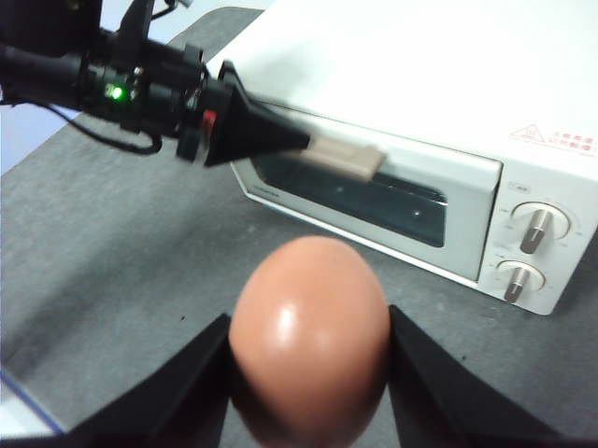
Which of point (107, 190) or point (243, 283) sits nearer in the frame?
point (243, 283)

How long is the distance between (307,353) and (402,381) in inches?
0.89

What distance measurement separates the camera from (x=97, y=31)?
0.292 m

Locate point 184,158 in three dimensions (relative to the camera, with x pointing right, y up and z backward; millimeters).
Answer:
(-92, 49, -320)

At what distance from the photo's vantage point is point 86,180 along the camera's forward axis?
684 millimetres

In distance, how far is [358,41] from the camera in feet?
1.291

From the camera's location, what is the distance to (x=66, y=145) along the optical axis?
29.90 inches

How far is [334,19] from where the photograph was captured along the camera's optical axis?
16.90 inches

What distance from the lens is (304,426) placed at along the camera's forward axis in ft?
0.313

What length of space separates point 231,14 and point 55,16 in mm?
775

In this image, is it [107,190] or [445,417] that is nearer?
[445,417]

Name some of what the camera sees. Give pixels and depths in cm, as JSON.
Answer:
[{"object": "oven", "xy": [392, 122], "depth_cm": 31.5}, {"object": "reddish-brown egg", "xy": [308, 337], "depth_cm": 9.5}]

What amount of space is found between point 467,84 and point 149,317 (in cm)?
41.3

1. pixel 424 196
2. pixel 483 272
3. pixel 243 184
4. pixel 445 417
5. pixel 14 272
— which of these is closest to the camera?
pixel 445 417

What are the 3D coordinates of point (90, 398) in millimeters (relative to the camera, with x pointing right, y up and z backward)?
(-229, -186, -448)

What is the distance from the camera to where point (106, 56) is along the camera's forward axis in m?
0.291

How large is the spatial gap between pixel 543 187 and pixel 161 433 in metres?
0.276

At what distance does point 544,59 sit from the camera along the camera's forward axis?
1.063 ft
